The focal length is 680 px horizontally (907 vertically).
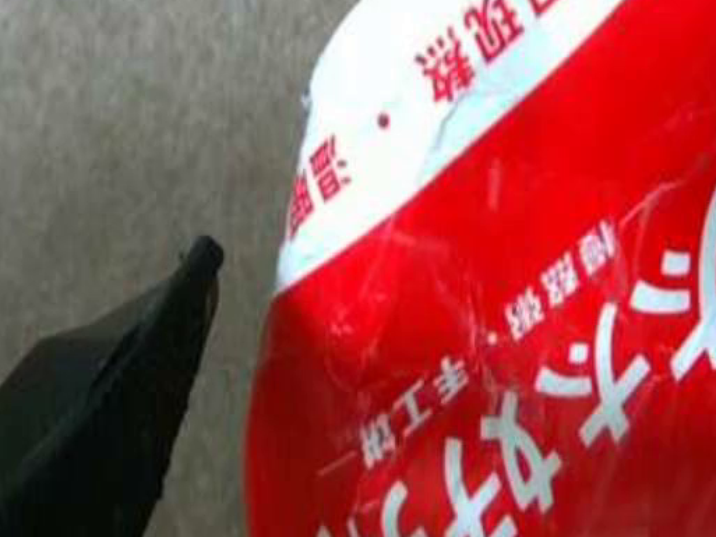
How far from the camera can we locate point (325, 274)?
0.411 feet

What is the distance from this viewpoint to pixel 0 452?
8.1 cm

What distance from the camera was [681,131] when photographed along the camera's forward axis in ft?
0.361

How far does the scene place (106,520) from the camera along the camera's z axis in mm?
94

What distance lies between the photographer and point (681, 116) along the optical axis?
110 millimetres

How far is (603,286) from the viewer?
11.1cm

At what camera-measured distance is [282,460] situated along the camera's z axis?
0.126 m

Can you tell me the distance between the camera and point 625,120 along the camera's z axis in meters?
0.112

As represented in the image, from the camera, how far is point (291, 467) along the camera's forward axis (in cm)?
12.5
